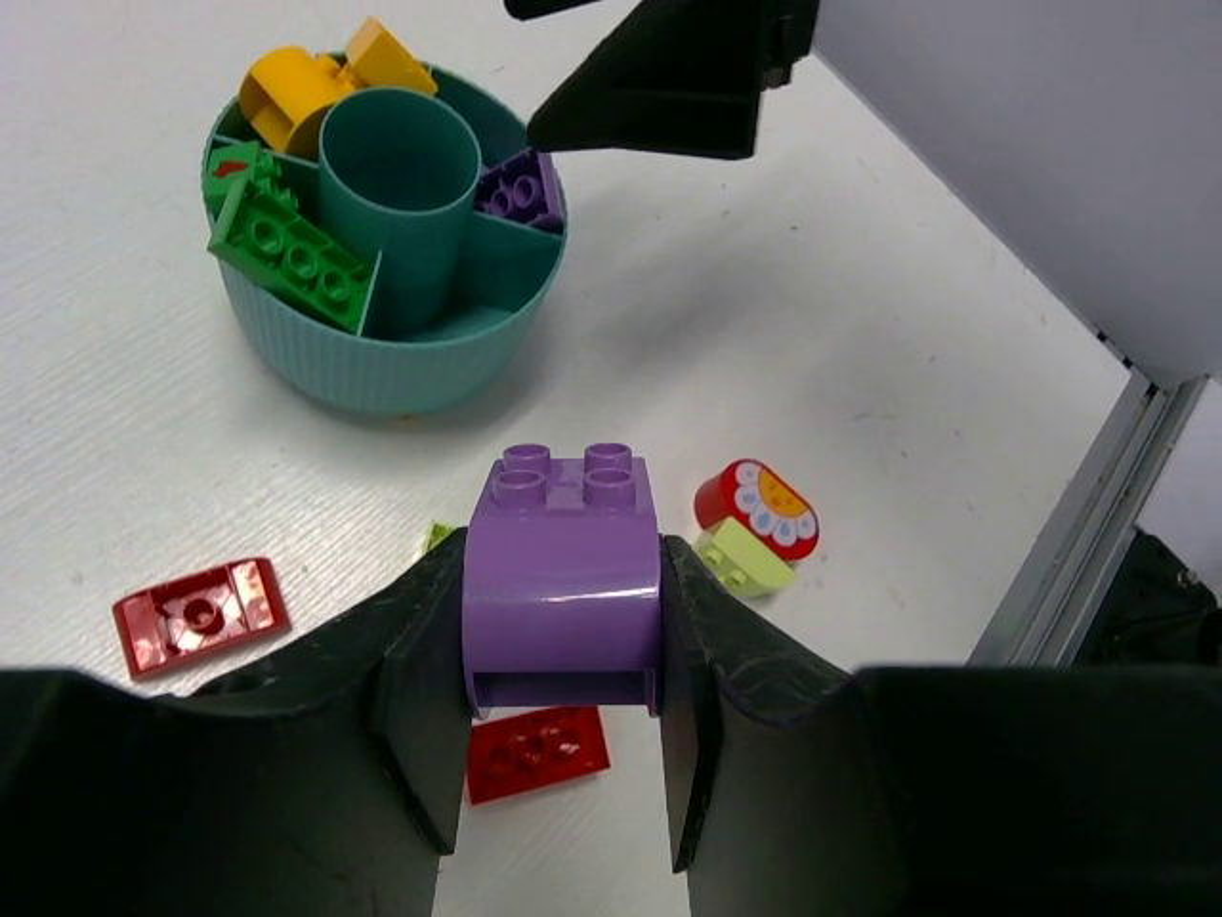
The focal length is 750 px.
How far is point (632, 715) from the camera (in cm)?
36.6
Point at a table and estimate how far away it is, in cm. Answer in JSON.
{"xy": [860, 344], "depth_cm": 49.7}
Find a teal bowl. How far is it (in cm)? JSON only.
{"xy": [382, 373], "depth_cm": 30.8}
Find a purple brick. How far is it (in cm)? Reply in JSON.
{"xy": [564, 554], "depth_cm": 12.4}
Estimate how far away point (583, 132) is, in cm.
26.2
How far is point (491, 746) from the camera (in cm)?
32.0
